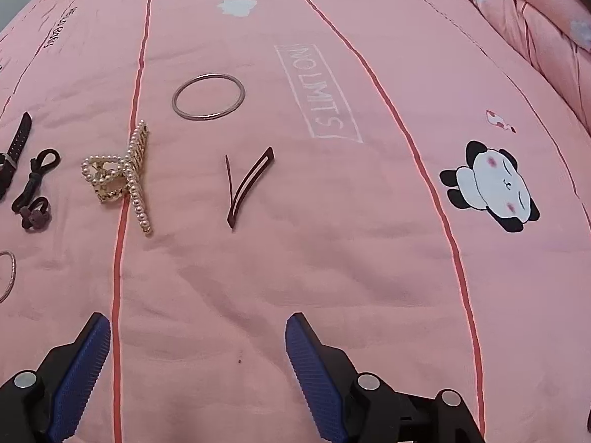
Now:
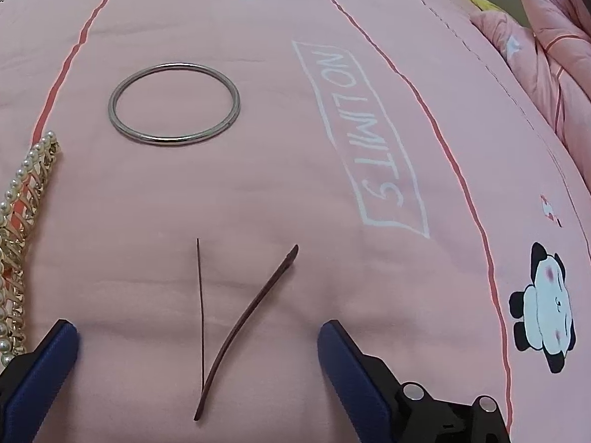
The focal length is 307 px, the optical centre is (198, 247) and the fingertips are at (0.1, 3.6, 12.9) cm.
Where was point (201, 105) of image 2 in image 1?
[223, 95]
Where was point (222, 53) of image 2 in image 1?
[233, 63]
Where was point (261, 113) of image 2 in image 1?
[256, 95]
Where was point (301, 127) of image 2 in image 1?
[278, 98]
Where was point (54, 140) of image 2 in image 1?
[145, 124]
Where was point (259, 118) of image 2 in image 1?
[255, 98]
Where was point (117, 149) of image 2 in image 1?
[180, 125]
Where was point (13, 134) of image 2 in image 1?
[117, 124]
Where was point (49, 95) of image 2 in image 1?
[133, 102]
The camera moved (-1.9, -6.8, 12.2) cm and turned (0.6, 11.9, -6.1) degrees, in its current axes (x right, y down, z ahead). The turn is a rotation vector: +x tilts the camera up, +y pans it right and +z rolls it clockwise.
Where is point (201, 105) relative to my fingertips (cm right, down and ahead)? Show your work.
In image 1: (223, 95)
Lens distortion: too large to triangulate
Depth ≈ 15.1 cm
Right of the camera ≈ 0.2 cm
Down from the camera ≈ -7.6 cm
From the fingertips = (right, down, depth) − fingertips = (0.2, -7.6, 15.1) − (0.1, 3.6, 12.9) = (0.1, -11.2, 2.2) cm
Would the fingertips close on that exact spot? no
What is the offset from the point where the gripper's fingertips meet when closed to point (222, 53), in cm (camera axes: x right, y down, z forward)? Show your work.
In image 1: (233, 63)
Lens distortion: too large to triangulate
Depth ≈ 17.3 cm
Right of the camera ≈ 1.6 cm
Down from the camera ≈ -12.8 cm
From the fingertips = (right, down, depth) − fingertips = (1.6, -12.8, 17.3) − (0.1, 3.6, 12.9) = (1.5, -16.4, 4.4) cm
Would the fingertips close on that exact spot? no
